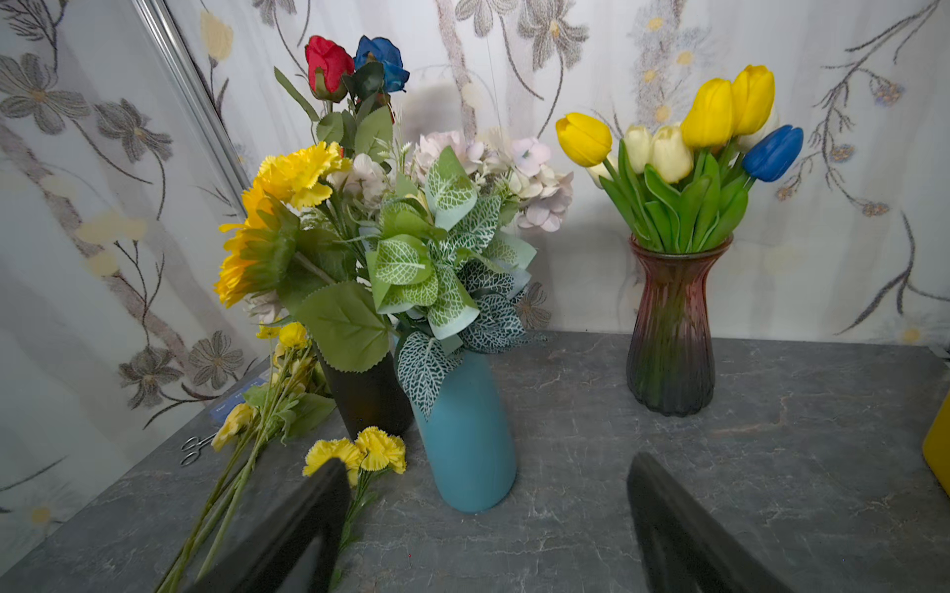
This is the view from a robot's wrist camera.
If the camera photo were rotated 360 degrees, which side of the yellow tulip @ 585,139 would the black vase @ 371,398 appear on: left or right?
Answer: left
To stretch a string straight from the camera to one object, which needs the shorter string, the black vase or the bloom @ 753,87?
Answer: the bloom
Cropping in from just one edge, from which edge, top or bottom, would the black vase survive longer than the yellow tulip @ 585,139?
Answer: top
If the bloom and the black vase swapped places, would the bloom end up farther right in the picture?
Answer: no
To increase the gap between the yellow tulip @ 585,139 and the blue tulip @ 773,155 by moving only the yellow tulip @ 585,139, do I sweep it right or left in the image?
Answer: left
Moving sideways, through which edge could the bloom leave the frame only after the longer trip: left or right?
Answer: left
